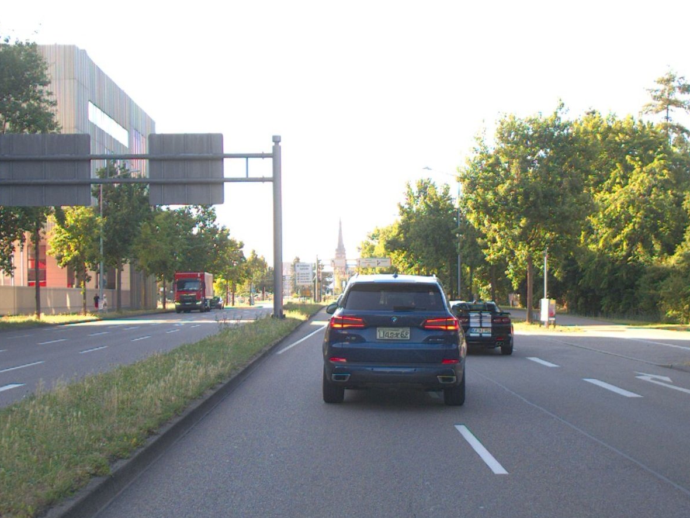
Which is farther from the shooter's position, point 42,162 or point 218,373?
point 42,162

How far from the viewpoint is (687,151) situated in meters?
60.6

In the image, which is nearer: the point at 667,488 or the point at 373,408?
the point at 667,488

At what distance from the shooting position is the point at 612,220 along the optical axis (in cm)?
5782

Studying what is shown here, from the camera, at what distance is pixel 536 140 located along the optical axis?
43.5 meters

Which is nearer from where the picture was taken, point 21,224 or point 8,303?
point 21,224

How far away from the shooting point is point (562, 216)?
4084 cm

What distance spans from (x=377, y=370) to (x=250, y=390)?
135 inches

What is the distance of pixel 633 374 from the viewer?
60.5 feet

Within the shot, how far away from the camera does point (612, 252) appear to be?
55.5 meters

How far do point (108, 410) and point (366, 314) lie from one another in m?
3.46

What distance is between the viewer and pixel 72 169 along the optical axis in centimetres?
4157

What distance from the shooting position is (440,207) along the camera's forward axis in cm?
7416

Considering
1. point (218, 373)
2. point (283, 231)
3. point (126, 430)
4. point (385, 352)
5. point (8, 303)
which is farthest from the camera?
point (8, 303)

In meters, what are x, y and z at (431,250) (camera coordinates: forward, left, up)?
(75.66, -6.96, 0.62)

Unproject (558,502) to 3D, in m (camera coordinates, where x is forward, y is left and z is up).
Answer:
(6.95, -1.59, -1.73)

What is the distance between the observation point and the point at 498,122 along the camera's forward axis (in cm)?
4396

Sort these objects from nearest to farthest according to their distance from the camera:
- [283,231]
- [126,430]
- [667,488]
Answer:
[667,488] → [126,430] → [283,231]

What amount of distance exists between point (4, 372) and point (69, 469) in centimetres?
1266

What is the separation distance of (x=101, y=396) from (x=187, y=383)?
6.07 feet

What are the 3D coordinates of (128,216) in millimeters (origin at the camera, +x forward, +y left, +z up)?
(71656, 16298, 3029)

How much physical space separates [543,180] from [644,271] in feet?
49.9

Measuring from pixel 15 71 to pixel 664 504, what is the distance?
40913mm
